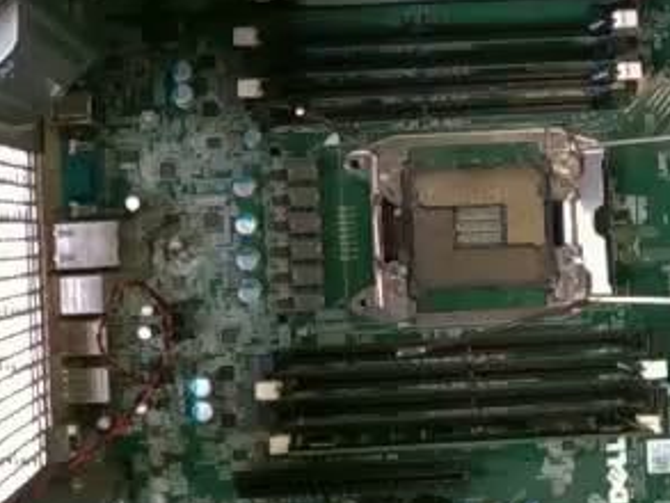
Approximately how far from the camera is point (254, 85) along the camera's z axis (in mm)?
341

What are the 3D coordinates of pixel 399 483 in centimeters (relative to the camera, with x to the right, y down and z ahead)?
(2.5, 9.1, 36.3)

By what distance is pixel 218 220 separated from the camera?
0.360 m

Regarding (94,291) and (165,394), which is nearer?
(94,291)

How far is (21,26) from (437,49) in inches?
7.06

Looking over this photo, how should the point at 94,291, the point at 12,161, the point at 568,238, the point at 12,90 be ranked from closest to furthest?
1. the point at 12,90
2. the point at 12,161
3. the point at 94,291
4. the point at 568,238

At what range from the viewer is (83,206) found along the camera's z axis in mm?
351

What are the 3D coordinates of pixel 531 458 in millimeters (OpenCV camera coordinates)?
(78, 81, 364)

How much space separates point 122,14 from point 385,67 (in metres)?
0.105

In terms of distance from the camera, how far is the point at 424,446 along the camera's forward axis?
362 millimetres

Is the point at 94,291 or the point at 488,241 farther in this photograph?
the point at 488,241

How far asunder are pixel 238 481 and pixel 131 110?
15.3 centimetres

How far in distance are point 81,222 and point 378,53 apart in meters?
0.133

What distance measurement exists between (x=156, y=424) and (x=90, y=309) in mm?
59

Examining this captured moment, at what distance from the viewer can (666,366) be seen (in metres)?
0.347

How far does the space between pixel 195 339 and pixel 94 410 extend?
47 mm

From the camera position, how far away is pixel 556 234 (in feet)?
1.173

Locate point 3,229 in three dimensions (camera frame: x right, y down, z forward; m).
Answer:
(-0.107, -0.007, 0.288)

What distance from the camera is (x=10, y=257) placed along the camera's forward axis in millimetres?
292

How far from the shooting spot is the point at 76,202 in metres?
0.350

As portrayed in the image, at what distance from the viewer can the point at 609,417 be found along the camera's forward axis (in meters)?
0.353

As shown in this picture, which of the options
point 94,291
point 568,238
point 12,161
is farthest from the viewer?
point 568,238
